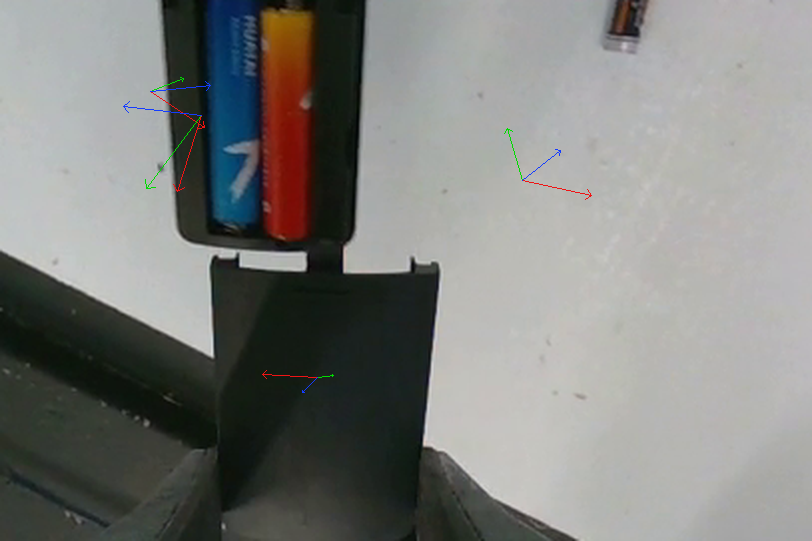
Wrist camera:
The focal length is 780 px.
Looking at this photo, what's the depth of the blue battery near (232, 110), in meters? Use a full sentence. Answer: Measured from the camera, the blue battery near (232, 110) is 0.146 metres away.
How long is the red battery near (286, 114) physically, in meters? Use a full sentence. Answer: In the real world, the longest dimension of the red battery near (286, 114) is about 0.042 metres.
